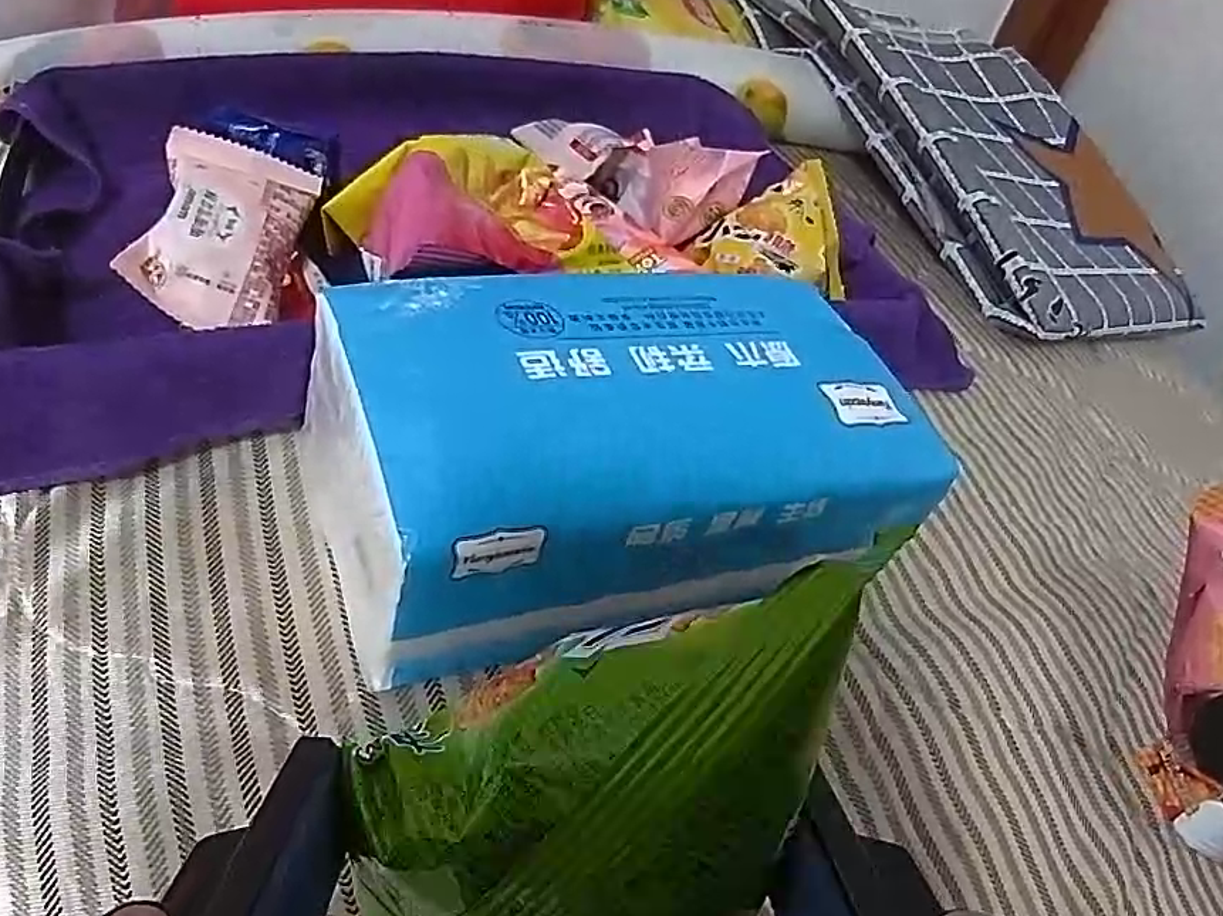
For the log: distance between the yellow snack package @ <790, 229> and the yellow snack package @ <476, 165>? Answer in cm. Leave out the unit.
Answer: 12
